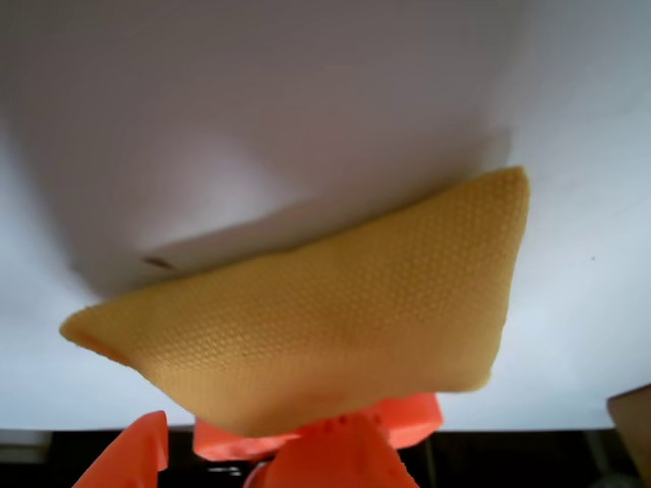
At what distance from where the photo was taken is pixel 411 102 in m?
0.044

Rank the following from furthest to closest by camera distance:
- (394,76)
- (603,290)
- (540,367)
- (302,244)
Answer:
(540,367), (603,290), (302,244), (394,76)

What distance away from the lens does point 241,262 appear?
6.2 centimetres

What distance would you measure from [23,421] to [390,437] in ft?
0.448

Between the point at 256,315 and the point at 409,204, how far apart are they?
0.099 ft

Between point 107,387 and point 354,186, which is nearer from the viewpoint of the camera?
point 354,186

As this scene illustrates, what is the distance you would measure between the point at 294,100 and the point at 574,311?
10.8 cm

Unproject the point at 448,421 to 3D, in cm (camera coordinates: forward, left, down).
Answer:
(22.1, -7.8, 10.7)

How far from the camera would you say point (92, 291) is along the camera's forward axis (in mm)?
66

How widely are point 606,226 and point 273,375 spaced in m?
0.072

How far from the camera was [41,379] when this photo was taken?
0.319 feet

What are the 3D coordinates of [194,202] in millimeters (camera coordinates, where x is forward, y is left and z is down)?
(52, 19, -7)

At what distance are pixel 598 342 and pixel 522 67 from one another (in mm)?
133

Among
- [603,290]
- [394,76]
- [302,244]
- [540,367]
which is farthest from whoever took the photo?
[540,367]

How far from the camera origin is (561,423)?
11.32 inches

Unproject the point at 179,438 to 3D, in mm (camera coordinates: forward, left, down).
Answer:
(154, 63, 82)

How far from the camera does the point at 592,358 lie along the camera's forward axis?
5.87 inches

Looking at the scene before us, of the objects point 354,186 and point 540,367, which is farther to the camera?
point 540,367

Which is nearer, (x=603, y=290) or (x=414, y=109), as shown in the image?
(x=414, y=109)

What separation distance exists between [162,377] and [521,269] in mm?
78

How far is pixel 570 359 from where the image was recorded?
0.476ft

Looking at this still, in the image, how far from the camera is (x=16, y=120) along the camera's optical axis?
0.129ft

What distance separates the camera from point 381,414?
0.454 ft
